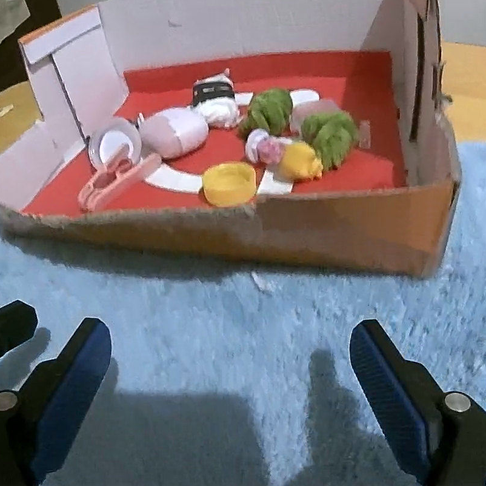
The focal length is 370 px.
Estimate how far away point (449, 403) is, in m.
0.07
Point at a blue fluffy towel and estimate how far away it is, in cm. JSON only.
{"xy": [232, 483], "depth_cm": 11.1}
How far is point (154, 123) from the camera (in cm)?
24.9
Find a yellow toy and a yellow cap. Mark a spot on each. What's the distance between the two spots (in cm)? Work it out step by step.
Yellow toy: pixel (299, 162), depth ~ 19.9 cm
Yellow cap: pixel (229, 185), depth ~ 20.6 cm
Difference across the image ~ 4.0 cm
Depth difference = 20.6 - 19.9 = 0.7 cm
Total distance = sqrt(difference across the image**2 + depth difference**2) = sqrt(4.0**2 + 0.7**2) = 4.1 cm
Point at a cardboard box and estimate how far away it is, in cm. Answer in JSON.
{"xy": [353, 34], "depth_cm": 26.2}
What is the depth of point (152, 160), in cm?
24.1
